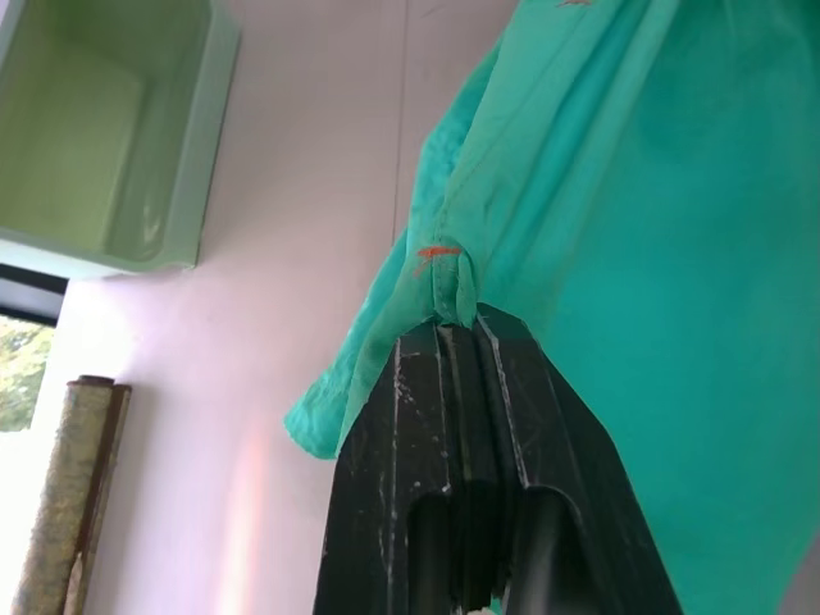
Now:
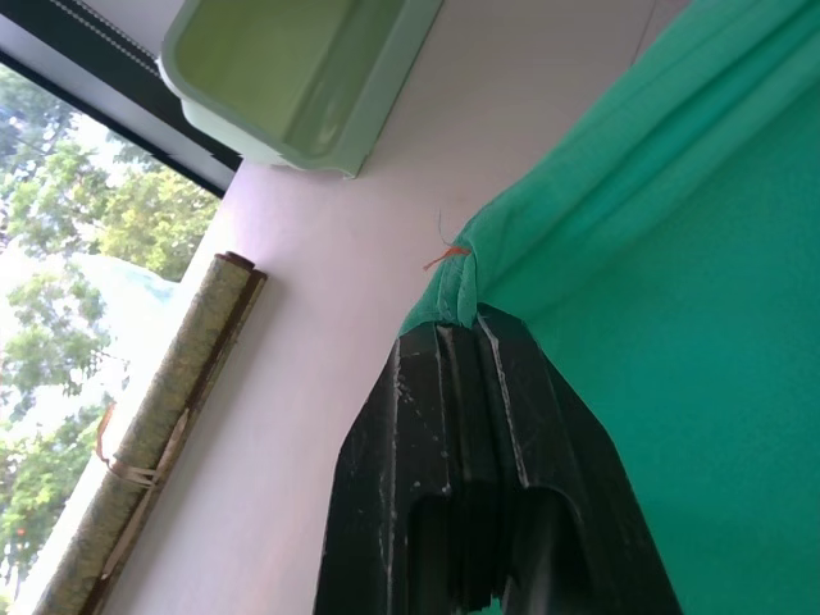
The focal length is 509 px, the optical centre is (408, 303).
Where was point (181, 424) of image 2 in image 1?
[76, 573]
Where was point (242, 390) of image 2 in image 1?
[138, 509]
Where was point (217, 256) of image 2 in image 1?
[69, 384]
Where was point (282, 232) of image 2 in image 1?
[134, 339]
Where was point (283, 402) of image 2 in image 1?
[187, 504]
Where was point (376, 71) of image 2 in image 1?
[186, 165]
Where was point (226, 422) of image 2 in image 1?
[129, 549]
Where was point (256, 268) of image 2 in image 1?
[117, 382]
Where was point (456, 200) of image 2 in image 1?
[297, 262]
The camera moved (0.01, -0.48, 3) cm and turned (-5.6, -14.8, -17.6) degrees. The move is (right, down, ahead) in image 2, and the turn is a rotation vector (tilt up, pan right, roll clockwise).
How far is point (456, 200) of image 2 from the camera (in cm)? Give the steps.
Match in image 1: (297, 262)
Lens distortion: small
Without the rotation = (297, 262) rotated by (5.6, 14.8, 17.6) degrees = (453, 201)
Shift in x = 453 - 456 = -3 px, too small to triangulate
Depth: about 31.8 cm
